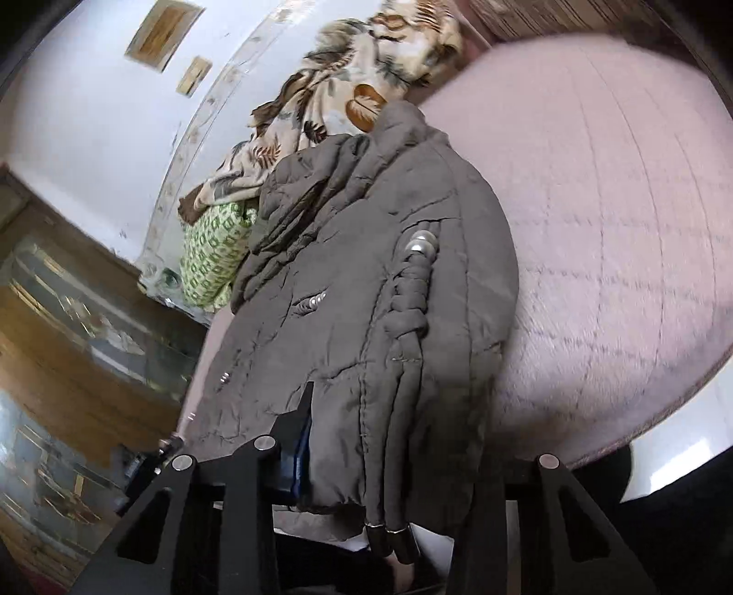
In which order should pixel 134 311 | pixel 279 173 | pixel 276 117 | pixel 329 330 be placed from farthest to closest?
pixel 134 311 > pixel 276 117 > pixel 279 173 > pixel 329 330

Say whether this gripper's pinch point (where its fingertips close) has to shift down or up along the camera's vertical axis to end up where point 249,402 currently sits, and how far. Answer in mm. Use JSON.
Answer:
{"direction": "down", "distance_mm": 42}

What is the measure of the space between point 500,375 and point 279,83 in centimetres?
109.4

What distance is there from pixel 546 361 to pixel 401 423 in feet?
0.25

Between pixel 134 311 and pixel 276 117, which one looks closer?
pixel 276 117

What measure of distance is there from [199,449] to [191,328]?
47.69 inches

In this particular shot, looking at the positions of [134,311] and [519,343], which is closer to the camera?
[519,343]

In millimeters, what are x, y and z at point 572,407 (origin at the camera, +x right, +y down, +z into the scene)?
(85, 37, 86)

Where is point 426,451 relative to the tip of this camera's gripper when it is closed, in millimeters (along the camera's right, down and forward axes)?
(19, 6, -51)

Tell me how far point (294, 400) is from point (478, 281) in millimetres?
128

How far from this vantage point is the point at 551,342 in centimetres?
10.6

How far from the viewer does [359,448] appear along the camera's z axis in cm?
8.0

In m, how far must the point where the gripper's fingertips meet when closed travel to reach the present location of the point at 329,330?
0.06

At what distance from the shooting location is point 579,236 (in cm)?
10.8

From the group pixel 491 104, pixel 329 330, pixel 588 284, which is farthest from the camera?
pixel 491 104

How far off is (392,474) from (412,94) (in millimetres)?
715

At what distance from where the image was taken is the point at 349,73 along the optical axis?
50.4cm

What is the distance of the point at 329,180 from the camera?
353 mm

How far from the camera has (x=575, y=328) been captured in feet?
0.32

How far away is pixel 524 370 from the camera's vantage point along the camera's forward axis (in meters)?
0.11

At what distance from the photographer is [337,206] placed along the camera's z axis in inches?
13.66

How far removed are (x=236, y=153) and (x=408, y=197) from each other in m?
0.90

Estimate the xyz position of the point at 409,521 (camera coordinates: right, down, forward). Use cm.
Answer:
(1.5, 6.5, 7.0)

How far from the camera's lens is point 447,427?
7.9 cm

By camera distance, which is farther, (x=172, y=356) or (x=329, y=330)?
(x=172, y=356)

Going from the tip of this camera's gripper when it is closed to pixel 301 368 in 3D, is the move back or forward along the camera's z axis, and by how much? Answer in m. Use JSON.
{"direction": "forward", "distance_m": 0.053}

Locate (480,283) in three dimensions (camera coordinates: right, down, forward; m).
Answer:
(0.050, -0.013, 0.110)
